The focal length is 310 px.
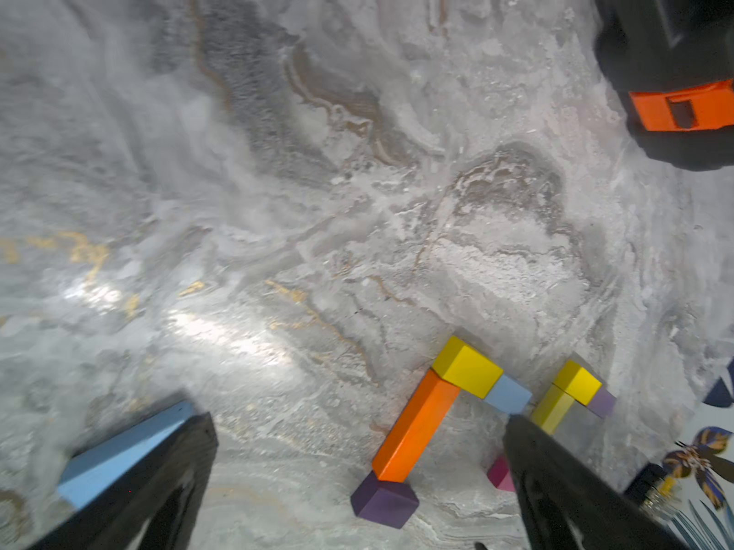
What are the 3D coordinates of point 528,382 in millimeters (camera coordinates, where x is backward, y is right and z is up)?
(-320, 162, -101)

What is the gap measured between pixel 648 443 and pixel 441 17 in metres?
0.708

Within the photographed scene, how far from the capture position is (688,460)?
63.5 cm

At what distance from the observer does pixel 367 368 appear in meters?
0.223

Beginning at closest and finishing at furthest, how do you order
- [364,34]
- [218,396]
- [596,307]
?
1. [364,34]
2. [218,396]
3. [596,307]

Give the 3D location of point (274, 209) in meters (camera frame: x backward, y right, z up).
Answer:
(-0.159, -0.049, 0.033)

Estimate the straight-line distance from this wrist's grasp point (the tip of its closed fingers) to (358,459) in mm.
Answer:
181

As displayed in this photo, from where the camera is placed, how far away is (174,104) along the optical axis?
0.127m

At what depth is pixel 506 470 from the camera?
1.099 ft

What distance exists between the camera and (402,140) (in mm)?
175

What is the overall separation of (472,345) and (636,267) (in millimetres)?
222

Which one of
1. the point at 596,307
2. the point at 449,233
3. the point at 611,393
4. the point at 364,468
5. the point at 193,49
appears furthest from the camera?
the point at 611,393

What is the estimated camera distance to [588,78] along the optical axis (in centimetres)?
22.0

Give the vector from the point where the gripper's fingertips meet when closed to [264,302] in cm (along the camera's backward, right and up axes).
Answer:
(-7.7, -5.6, 3.2)

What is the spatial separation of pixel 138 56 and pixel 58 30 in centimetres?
2.5

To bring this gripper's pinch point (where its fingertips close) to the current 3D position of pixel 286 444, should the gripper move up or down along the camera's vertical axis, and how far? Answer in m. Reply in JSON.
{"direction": "down", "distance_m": 0.063}

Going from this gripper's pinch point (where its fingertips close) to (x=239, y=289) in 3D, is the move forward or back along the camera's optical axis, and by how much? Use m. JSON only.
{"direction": "forward", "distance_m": 0.068}

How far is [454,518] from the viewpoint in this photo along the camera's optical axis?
0.350 metres

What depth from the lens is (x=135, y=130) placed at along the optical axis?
0.125m

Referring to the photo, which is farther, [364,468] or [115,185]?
[364,468]

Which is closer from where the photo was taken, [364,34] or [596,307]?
[364,34]

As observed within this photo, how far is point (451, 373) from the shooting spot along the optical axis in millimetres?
241

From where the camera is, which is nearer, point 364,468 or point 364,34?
point 364,34

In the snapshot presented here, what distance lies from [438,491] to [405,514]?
0.053 meters

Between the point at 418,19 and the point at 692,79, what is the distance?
0.546 feet

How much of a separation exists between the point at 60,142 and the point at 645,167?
1.360ft

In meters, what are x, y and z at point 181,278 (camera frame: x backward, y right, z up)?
(-0.152, -0.093, -0.002)
